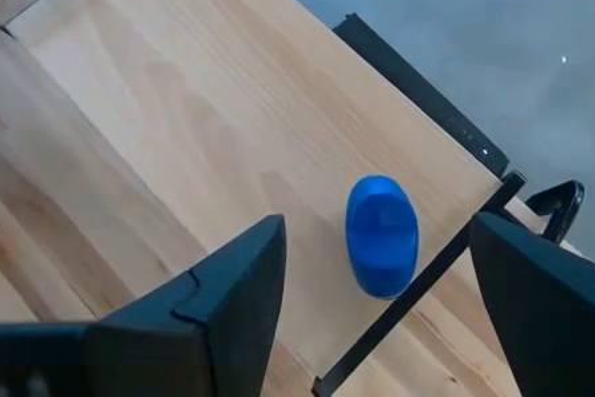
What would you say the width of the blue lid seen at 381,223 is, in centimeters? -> ~3.9 centimeters.
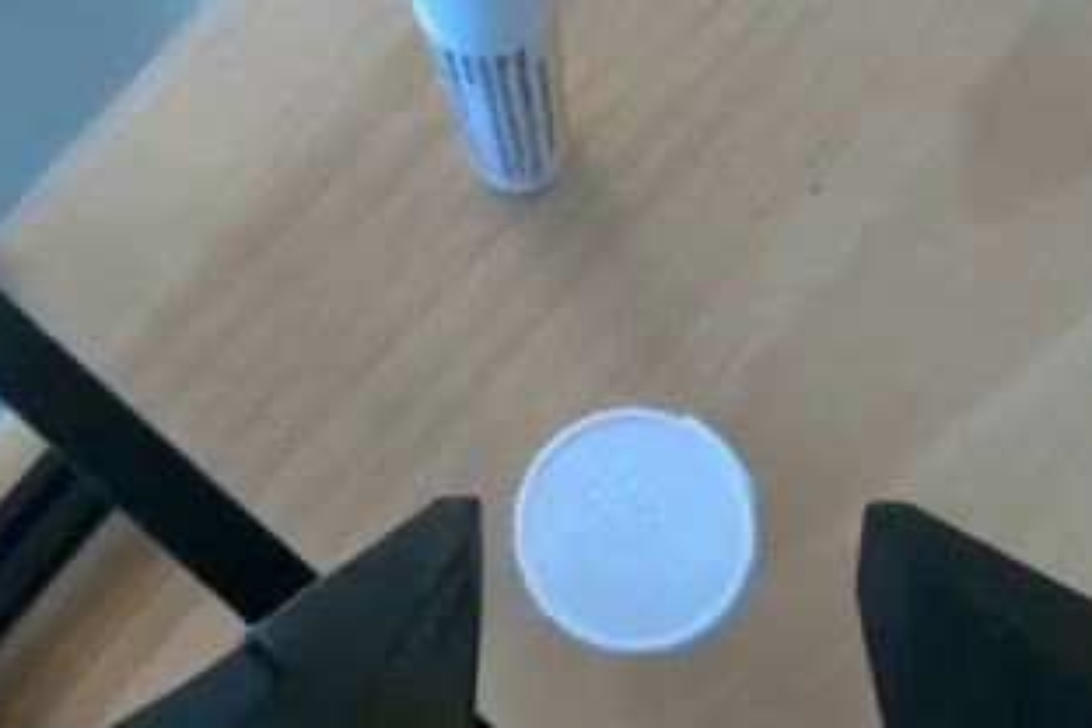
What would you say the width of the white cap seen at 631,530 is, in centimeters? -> ~2.6 centimeters.
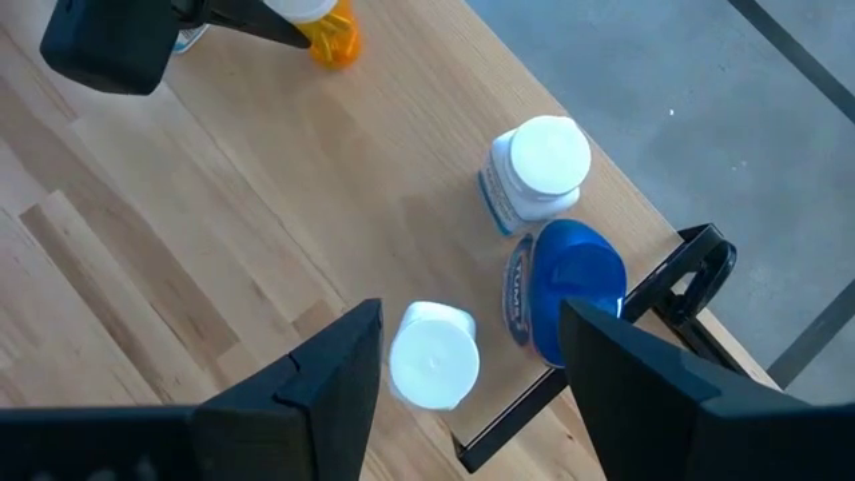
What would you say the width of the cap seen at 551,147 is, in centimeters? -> ~3.9 centimeters.
